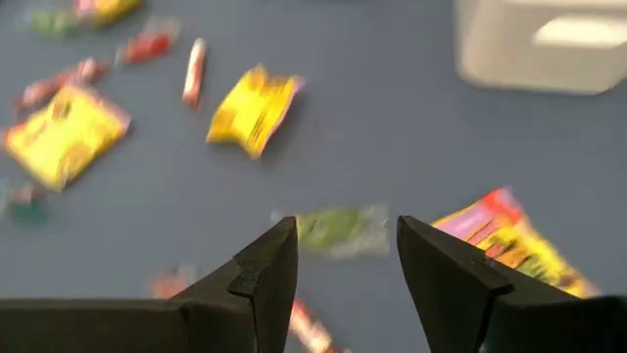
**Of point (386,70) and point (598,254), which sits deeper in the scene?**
point (386,70)

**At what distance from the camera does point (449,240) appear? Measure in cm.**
roughly 8.3 centimeters

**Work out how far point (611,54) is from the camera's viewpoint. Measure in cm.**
roughly 22.1 centimeters

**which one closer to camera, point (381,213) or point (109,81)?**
point (381,213)

